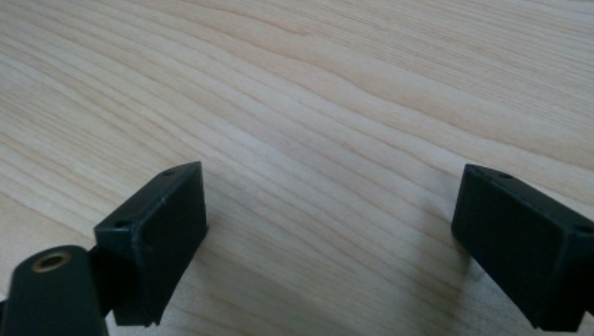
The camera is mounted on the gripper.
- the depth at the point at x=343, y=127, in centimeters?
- 11.9 centimeters.
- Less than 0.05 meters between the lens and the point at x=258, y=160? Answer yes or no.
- No.
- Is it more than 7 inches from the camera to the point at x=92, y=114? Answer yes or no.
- No.
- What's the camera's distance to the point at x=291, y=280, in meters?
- 0.093 meters.
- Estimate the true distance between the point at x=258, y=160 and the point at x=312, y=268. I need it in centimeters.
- 4.2 centimeters.
